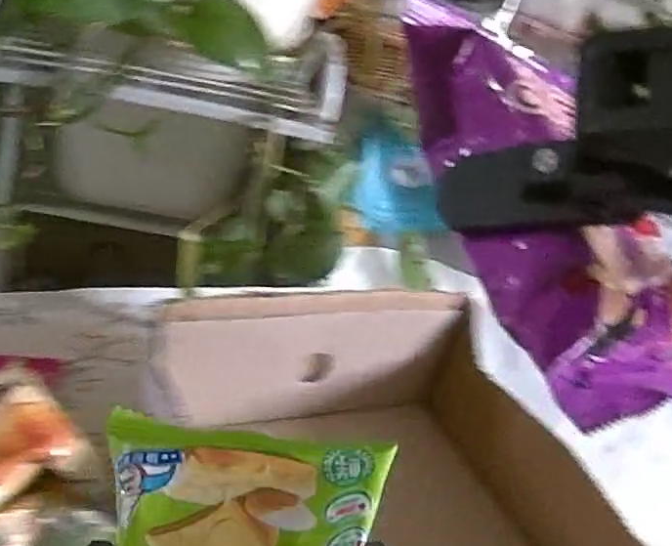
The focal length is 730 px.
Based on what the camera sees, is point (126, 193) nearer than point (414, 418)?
No

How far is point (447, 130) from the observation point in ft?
0.56

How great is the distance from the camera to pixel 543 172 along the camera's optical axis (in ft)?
0.44

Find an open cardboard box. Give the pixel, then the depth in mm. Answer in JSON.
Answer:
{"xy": [453, 414], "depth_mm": 431}

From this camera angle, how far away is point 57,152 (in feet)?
2.23

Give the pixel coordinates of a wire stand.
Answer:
(150, 92)

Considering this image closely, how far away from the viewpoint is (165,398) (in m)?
0.31

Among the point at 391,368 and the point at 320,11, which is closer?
the point at 391,368

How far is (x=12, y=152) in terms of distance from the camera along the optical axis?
620 millimetres

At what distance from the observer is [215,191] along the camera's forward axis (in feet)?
2.33

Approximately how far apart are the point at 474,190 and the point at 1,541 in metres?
0.22

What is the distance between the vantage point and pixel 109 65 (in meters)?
0.40

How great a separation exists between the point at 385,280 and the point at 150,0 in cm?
32.1

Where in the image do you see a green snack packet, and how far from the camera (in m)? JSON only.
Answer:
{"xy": [248, 541], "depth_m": 0.116}

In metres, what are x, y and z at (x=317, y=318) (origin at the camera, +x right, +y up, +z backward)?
(-0.009, -0.023, -0.373)

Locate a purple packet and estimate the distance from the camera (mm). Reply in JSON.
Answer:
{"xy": [561, 238], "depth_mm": 147}

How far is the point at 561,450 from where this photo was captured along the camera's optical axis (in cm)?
36.5

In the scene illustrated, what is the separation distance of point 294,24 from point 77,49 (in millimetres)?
151

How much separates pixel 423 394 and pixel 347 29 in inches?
12.03

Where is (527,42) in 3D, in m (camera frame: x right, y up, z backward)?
(0.217, 0.261, -0.771)

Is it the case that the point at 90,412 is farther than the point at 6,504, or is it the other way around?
the point at 90,412
